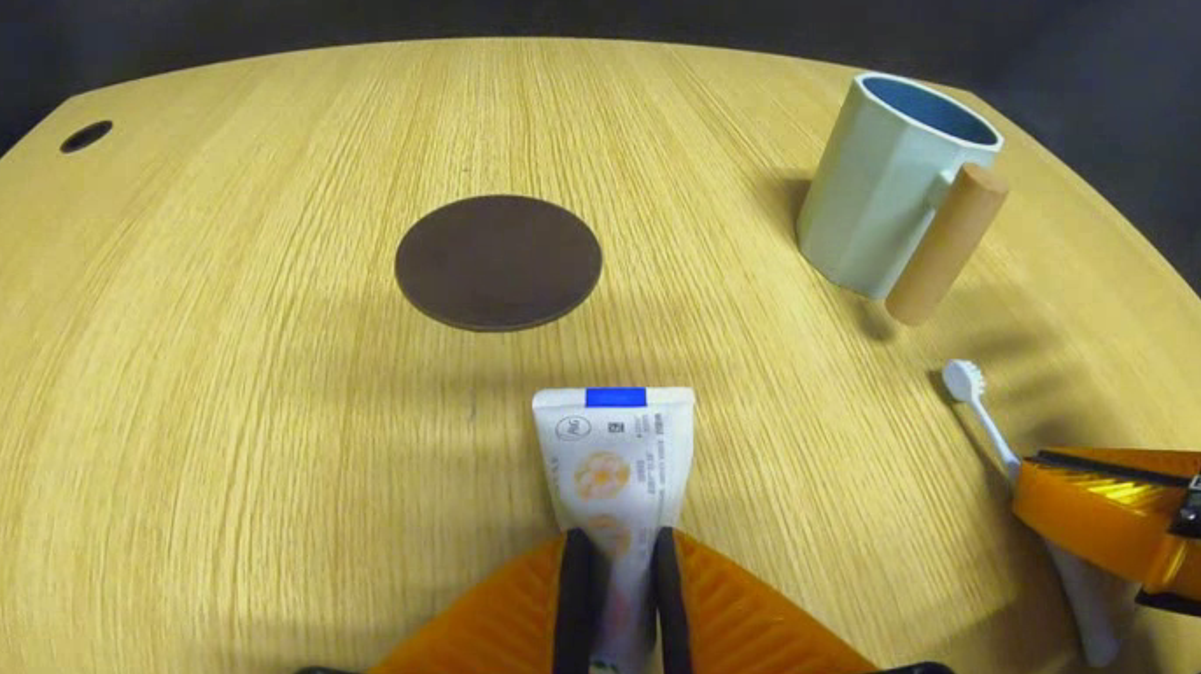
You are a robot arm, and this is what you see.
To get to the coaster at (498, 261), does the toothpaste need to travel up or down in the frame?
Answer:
Up
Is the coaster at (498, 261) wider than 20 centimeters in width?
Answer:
No
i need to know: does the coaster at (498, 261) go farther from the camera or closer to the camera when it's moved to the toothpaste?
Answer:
Closer
